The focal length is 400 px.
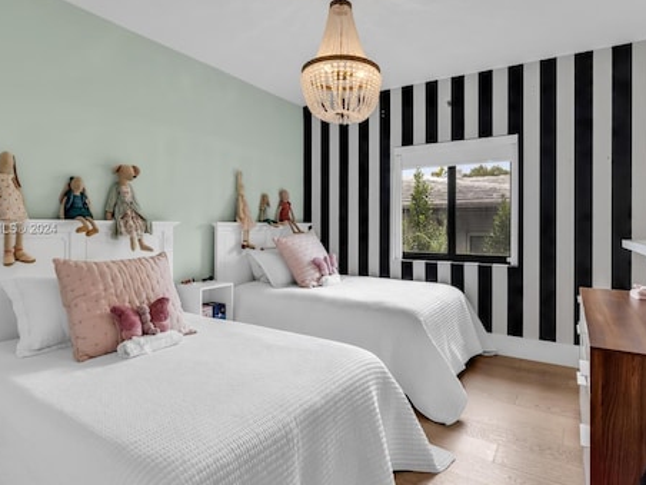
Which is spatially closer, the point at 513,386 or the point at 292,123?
the point at 513,386

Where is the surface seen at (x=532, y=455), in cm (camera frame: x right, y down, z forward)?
(101, 102, 194)

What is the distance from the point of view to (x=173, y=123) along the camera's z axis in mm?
2972

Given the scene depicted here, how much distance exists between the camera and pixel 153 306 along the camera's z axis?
1962 millimetres

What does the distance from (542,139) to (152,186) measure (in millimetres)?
2973

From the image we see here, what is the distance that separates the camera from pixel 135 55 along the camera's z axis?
2.69 m

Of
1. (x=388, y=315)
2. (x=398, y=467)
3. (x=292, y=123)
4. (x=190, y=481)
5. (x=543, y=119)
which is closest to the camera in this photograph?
(x=190, y=481)

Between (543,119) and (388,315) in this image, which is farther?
(543,119)

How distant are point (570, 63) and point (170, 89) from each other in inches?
118

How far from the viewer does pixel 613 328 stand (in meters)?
1.43

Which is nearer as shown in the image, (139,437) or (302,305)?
(139,437)

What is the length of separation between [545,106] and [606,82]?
41cm

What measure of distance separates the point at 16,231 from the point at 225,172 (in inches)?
62.8

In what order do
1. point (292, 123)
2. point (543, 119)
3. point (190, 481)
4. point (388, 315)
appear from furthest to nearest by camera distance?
1. point (292, 123)
2. point (543, 119)
3. point (388, 315)
4. point (190, 481)

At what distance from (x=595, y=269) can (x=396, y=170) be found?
180 cm

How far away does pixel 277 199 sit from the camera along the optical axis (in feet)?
13.0

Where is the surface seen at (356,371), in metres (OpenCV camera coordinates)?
(0.14, 0.51, 1.62)

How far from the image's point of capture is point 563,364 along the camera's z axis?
3082mm

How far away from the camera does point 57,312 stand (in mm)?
1932

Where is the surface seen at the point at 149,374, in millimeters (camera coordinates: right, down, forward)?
(-656, 495, 1559)

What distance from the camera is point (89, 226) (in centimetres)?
239

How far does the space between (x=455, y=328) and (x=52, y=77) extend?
2990 millimetres

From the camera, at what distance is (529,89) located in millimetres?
3110
